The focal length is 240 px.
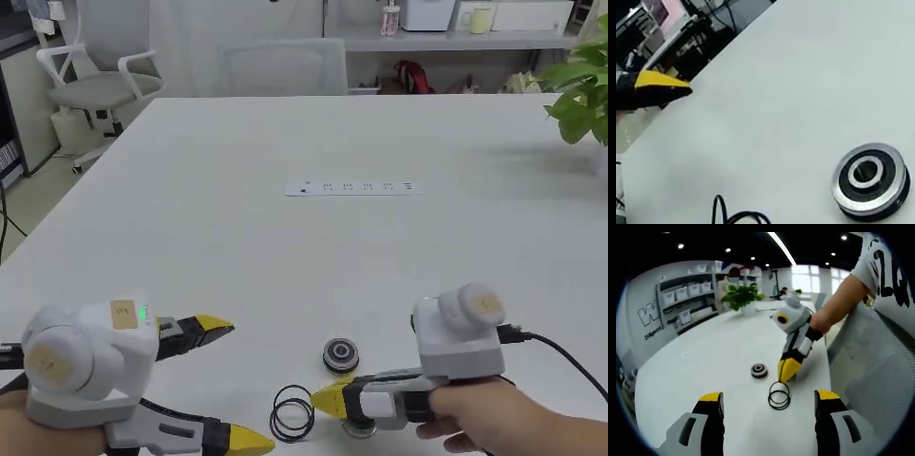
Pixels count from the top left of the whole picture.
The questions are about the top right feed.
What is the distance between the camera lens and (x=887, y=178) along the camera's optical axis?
0.360 ft

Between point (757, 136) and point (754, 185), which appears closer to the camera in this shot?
point (754, 185)

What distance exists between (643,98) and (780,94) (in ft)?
0.49

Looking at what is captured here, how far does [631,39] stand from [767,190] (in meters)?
3.46

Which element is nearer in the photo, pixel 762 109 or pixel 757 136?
pixel 757 136

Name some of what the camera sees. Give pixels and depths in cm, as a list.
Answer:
- metal wheel [869, 180]: 11.6 cm

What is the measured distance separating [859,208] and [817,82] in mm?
159

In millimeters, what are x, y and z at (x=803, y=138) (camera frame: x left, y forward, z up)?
(-31, 198, -21)

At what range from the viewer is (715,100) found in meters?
0.39

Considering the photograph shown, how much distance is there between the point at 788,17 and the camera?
0.48 meters

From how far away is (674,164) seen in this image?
30.3 cm

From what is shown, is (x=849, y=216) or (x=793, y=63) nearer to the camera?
(x=849, y=216)

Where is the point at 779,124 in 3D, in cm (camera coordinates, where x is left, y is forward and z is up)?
(-1.3, 23.2, -1.2)

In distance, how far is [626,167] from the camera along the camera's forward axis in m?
0.42

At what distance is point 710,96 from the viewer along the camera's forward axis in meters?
0.41

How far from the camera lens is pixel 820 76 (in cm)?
25.1

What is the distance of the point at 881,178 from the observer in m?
0.11

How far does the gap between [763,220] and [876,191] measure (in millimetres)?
82
